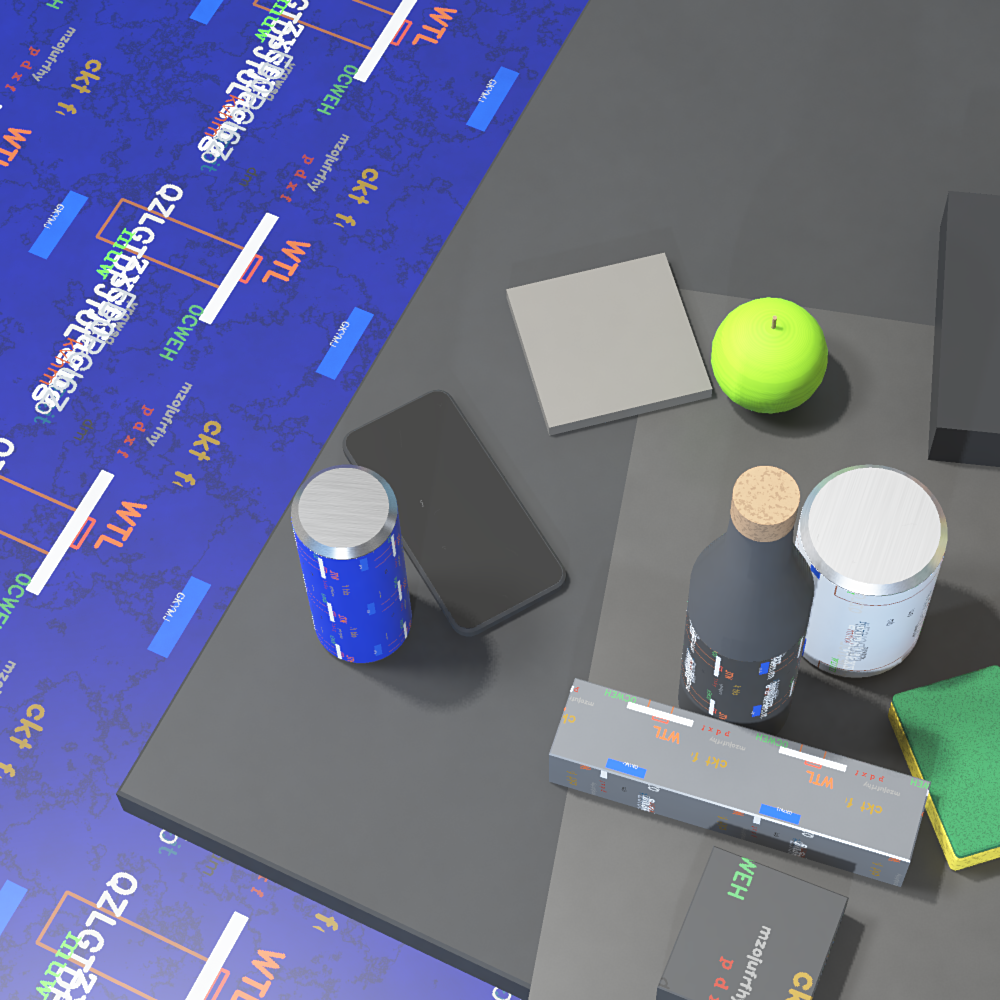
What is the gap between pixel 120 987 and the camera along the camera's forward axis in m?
2.11

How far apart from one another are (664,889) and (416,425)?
30.1cm

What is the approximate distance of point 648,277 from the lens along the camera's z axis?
1402 mm

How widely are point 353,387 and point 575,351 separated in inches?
40.32

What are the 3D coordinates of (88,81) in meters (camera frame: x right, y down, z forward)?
(-0.438, -0.445, 2.571)

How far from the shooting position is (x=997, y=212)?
1384 mm

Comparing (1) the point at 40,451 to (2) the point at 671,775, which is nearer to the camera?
(2) the point at 671,775

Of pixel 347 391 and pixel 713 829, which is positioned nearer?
pixel 713 829

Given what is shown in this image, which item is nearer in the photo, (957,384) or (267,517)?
(957,384)

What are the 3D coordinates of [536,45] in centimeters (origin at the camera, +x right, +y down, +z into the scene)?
(3.9, -48.5, 257.9)

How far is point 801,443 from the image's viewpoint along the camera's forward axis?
1359mm

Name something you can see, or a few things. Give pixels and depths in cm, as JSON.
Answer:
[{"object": "phone", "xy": [457, 513], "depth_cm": 133.4}]

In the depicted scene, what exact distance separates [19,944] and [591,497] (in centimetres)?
99.5

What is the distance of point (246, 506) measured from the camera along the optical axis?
2.33 meters

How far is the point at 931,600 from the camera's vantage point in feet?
4.30

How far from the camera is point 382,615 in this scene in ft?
4.12

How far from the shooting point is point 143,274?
2.45 metres

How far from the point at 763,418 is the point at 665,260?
4.51 inches
